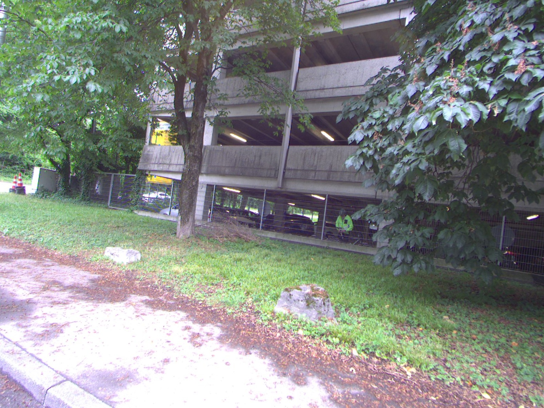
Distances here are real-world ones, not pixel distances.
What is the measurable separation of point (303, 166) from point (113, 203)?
14.0 m

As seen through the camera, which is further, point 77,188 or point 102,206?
point 77,188

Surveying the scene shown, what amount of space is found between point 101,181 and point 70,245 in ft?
57.0

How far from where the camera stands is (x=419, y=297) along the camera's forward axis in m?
5.49

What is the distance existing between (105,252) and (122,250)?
908 mm

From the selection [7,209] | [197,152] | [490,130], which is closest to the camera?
[490,130]

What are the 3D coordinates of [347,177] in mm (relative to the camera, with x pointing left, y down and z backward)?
(-2505, -857, -11391)

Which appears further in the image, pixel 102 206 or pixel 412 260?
pixel 102 206

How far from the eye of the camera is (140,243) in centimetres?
785

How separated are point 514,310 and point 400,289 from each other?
165 cm

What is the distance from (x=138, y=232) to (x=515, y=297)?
9159 millimetres

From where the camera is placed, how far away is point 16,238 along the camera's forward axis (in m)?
7.38

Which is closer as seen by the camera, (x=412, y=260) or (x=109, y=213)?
(x=412, y=260)

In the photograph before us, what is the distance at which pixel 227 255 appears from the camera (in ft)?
24.2

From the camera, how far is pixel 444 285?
6855mm

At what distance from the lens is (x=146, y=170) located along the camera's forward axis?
53.6ft

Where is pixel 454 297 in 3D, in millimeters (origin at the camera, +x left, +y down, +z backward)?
(-3049, 1516, -5742)

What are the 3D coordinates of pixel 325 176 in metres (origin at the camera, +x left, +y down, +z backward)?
(-1.84, -0.93, -11.78)

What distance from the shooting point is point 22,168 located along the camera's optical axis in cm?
3682

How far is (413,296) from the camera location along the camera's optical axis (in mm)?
5539

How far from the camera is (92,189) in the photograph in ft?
61.2

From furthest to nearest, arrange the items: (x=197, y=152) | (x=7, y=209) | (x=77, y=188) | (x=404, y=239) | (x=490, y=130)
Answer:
(x=77, y=188) > (x=7, y=209) > (x=197, y=152) > (x=404, y=239) > (x=490, y=130)

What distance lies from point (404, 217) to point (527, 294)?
3.21 m
